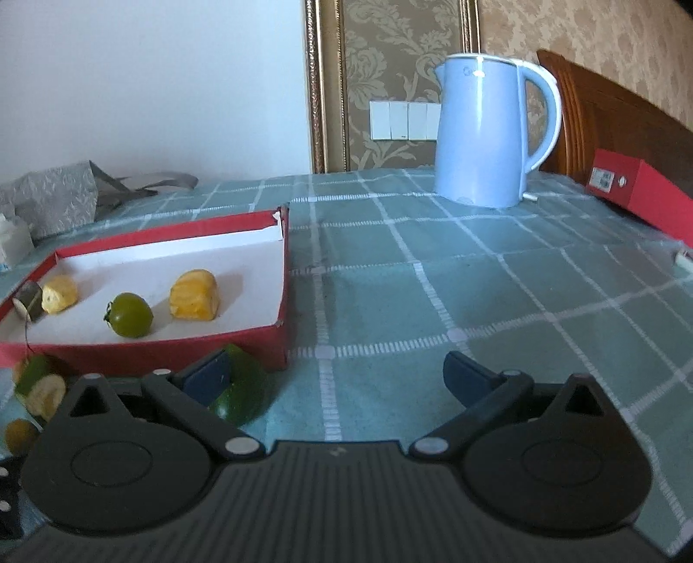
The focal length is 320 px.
closest between the point at <501, 211> and the small cucumber at <243, 392>: the small cucumber at <243, 392>
the point at <384, 297>-the point at <244, 377> closer to camera: the point at <244, 377>
distance between the point at <64, 296> and the small cucumber at <243, 392>: 245 millimeters
camera-to-point at <64, 296> distance: 239 millimeters
greater camera distance (the point at <116, 169>, the point at <345, 366>): the point at <116, 169>
the point at <292, 168> observed depth: 779 millimeters
